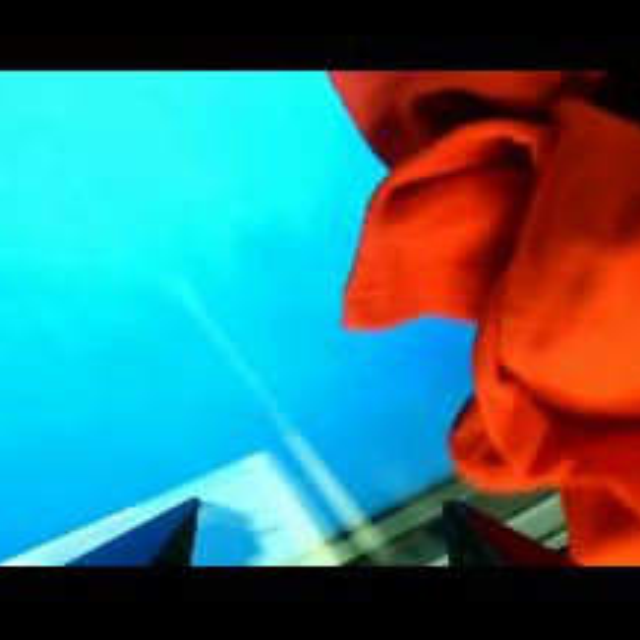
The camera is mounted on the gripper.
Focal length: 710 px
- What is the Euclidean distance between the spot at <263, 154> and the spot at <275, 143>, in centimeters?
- about 0.5 centimeters
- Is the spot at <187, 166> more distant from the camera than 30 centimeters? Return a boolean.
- false
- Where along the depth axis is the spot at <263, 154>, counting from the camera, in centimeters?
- about 21.2 centimeters
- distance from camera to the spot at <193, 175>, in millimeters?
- about 204 millimeters
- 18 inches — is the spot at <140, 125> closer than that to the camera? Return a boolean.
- true
